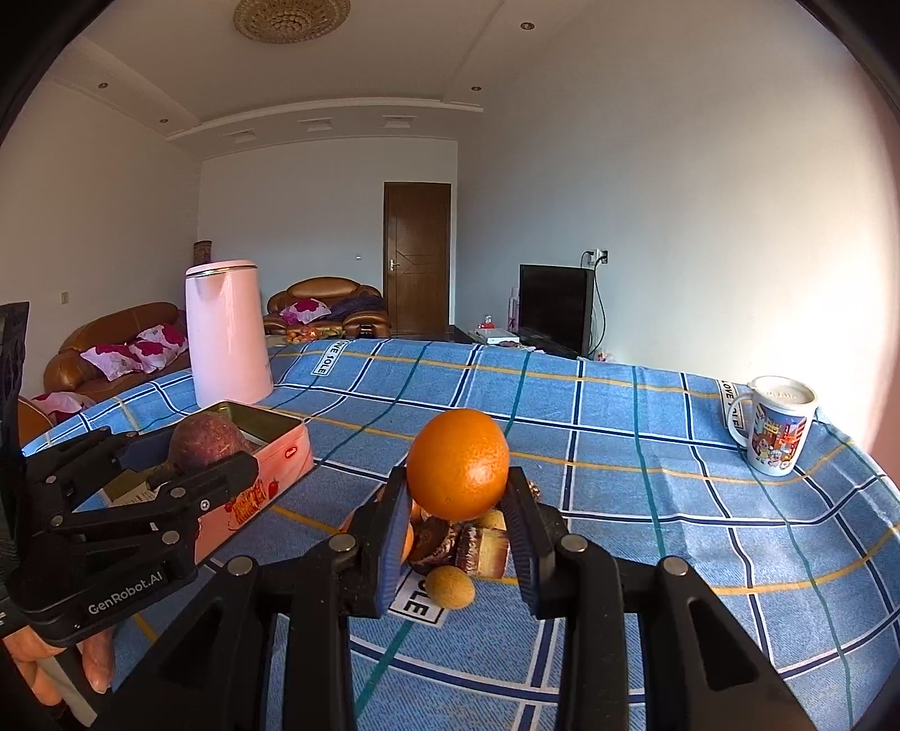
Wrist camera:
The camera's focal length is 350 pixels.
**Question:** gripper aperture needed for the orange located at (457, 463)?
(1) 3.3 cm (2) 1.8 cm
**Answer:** (1)

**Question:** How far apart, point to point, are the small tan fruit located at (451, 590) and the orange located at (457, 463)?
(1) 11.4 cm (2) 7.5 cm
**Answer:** (1)

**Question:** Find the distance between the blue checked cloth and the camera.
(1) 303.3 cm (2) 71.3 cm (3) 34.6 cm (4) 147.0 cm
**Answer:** (3)

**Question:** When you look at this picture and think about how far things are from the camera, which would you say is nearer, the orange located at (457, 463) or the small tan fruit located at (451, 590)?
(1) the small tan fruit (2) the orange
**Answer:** (2)

